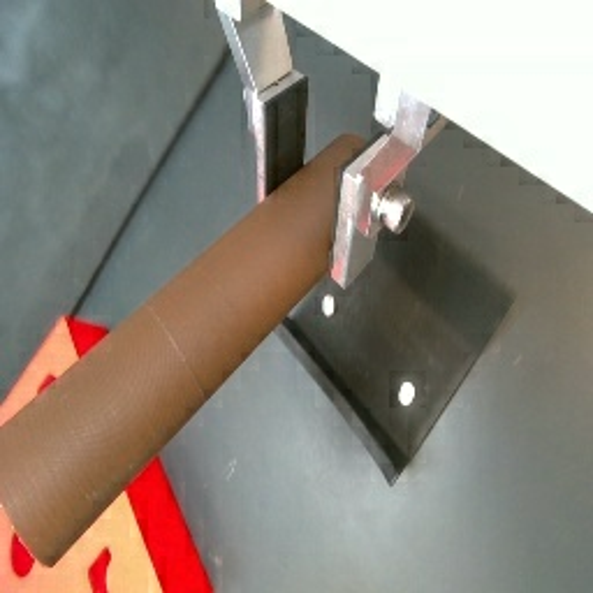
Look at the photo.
Given the spot at pixel (466, 350) and the spot at pixel (98, 235), the farther one from the lens is the spot at pixel (98, 235).
Of the spot at pixel (348, 137) and the spot at pixel (265, 513), the one sitting further away is the spot at pixel (265, 513).
In camera coordinates, the spot at pixel (239, 469) has a depth of 30.0 centimeters.
The distance separating the spot at pixel (98, 235) and the spot at pixel (348, 137) is roughly 32.3 centimeters.
Between the spot at pixel (163, 529) and the spot at pixel (110, 91), the one that lies farther from the camera is the spot at pixel (110, 91).
